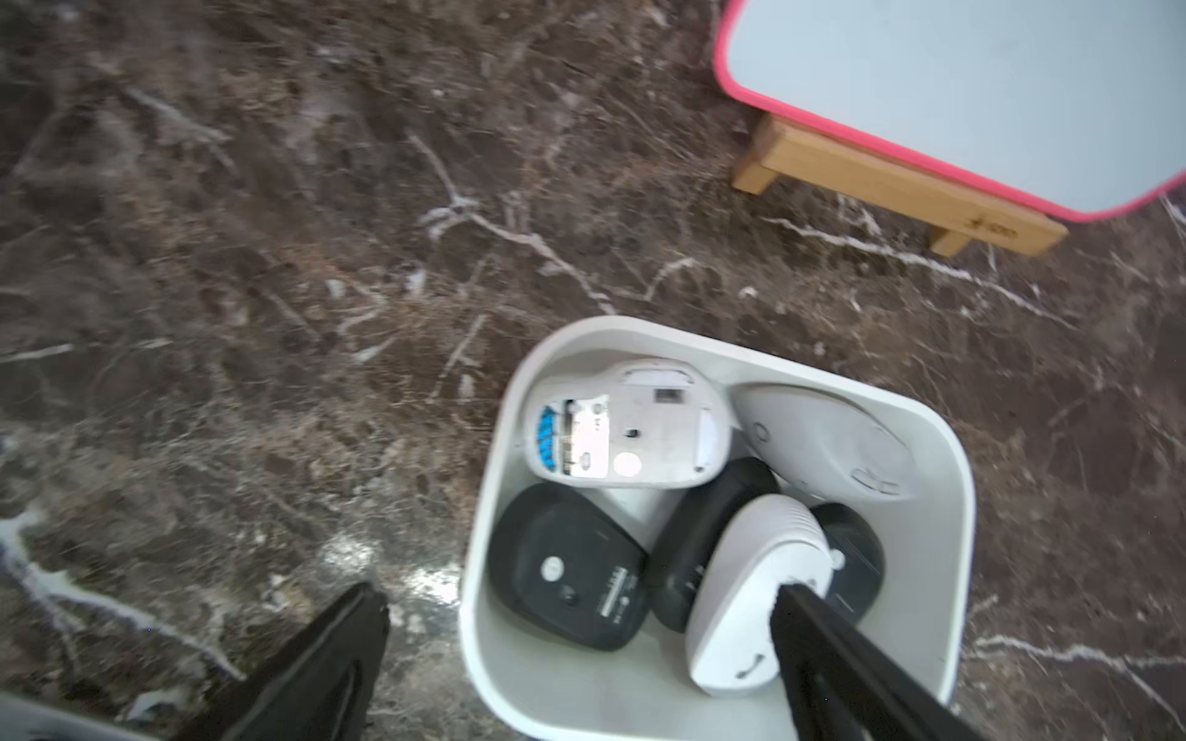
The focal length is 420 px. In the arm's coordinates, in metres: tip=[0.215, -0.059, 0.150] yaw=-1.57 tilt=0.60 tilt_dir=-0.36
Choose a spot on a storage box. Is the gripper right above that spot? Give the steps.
Storage box: pixel (562, 690)
Spot straight below the gripper: (527, 501)
Gap right in the picture ~ 0.015 m
Gap up in the picture ~ -0.076 m
Picture right, in the arm's axes = (cos(yaw), sin(yaw)) = (cos(-1.57), sin(-1.57)) = (0.001, -1.000)
Picture up, in the arm's axes = (-sin(yaw), cos(yaw)) = (1.000, 0.001)
Move = gap right * picture right + gap up * picture up = 0.015 * (0.001, -1.000) + (-0.076) * (1.000, 0.001) = (-0.076, -0.015) m
Goal = tip + move = (0.215, -0.059) + (-0.076, -0.015) = (0.139, -0.074) m
Distance to move = sqrt((-0.076)**2 + (-0.015)**2) = 0.077 m
Lined up (within 0.02 m)? 0.077 >= 0.02, so no
